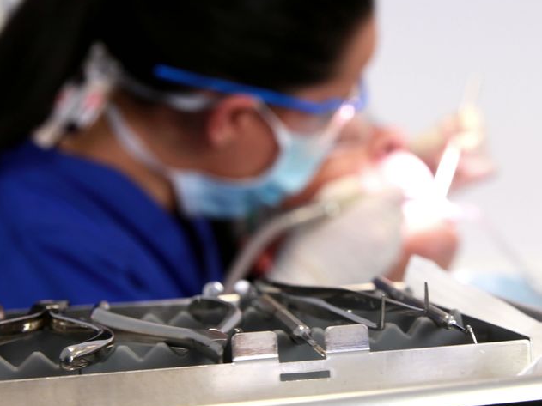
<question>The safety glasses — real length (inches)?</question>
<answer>6.3 inches</answer>
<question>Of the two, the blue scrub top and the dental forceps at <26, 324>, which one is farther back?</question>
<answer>the blue scrub top</answer>
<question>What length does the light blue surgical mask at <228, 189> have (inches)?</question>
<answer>6.4 inches</answer>
